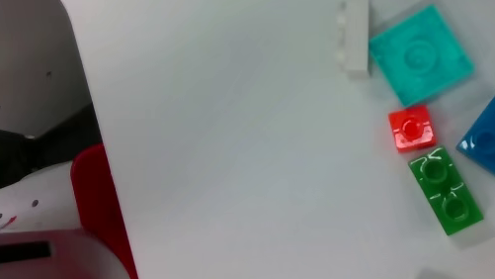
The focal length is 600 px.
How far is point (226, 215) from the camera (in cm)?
25.3
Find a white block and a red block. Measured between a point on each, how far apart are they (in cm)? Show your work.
White block: at (352, 54), depth: about 24.2 cm
Red block: at (413, 131), depth: about 23.6 cm
Offset across the image: about 3.8 cm
Depth offset = 24.2 - 23.6 = 0.6 cm
Total distance = sqrt(offset across the image^2 + depth offset^2) = sqrt(3.8^2 + 0.6^2) = 3.8 cm
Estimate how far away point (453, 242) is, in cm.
23.3
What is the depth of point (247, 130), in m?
0.26
